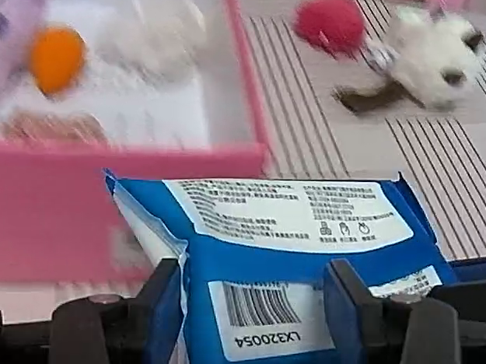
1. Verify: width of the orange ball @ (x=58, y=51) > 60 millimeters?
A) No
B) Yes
A
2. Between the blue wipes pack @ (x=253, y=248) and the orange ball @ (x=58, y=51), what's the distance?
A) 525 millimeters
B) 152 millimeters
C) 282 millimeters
C
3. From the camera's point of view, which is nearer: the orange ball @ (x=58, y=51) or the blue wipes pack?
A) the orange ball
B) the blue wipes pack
B
